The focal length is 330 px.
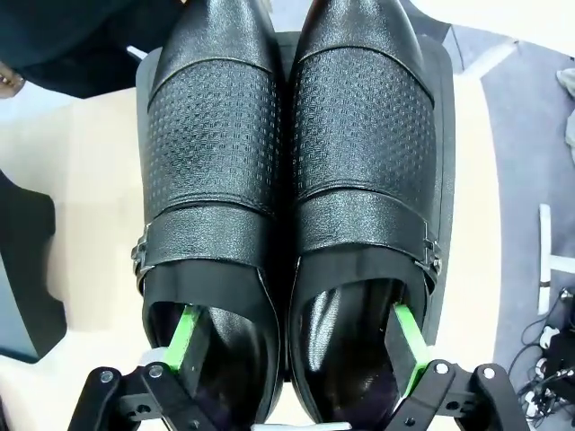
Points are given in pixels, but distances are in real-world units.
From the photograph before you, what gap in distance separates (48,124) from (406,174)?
0.41 m

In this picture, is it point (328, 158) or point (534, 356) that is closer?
point (328, 158)

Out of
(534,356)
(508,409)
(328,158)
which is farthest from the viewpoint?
(534,356)

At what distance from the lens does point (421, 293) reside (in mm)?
127

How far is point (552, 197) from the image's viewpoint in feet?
3.71

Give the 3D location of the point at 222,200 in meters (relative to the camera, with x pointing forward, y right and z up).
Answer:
(0.129, -0.027, 0.009)

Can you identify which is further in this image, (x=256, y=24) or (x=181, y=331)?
(x=256, y=24)

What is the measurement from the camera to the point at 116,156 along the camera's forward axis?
309 millimetres

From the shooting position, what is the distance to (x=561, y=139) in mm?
1131

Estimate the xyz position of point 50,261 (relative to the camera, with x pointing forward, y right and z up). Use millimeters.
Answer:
(310, -280, -47)

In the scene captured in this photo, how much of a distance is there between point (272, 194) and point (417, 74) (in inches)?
3.74

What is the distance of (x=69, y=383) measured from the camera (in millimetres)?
309

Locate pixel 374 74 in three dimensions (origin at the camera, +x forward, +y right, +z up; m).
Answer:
(0.134, 0.039, 0.067)

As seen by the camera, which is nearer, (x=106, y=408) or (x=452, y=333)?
(x=106, y=408)

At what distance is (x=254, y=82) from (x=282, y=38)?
0.06 meters

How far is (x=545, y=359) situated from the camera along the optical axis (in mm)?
1069

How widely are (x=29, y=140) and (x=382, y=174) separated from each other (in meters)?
0.42

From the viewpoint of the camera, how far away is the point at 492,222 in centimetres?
29.5

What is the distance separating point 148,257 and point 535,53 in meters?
1.84

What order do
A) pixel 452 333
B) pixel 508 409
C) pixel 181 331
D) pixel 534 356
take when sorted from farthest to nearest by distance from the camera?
pixel 534 356 > pixel 452 333 > pixel 181 331 > pixel 508 409

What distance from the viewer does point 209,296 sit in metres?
0.12

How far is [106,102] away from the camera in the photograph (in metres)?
0.31

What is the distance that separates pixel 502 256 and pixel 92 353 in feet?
4.56
